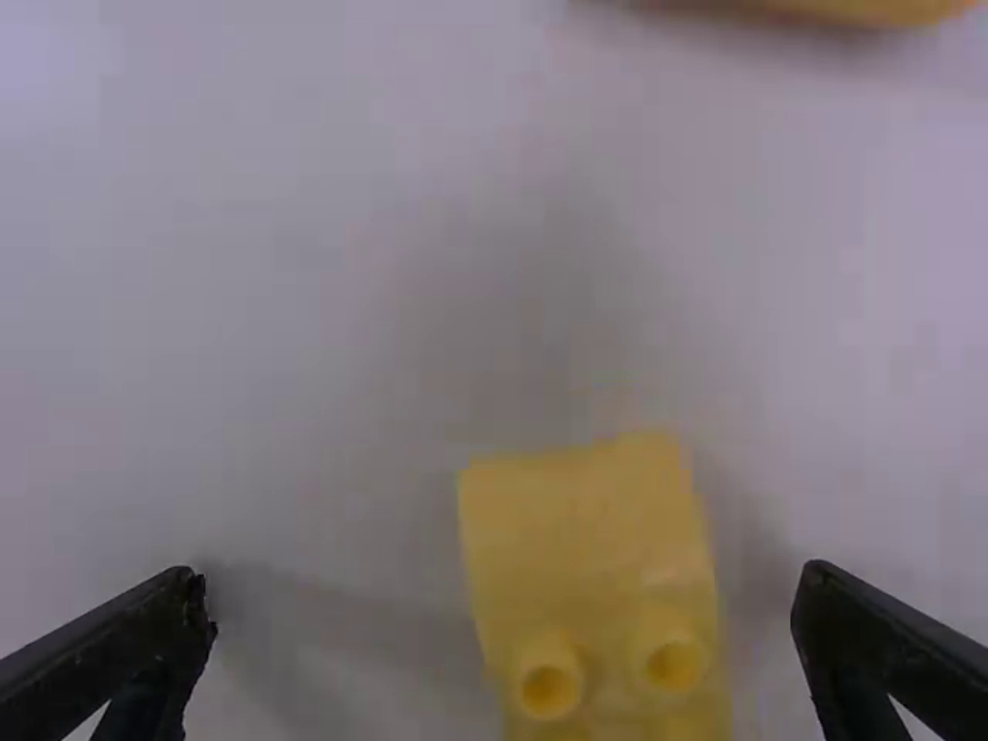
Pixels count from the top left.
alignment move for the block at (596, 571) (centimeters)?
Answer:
Right by 1.2 cm, then up by 1.9 cm
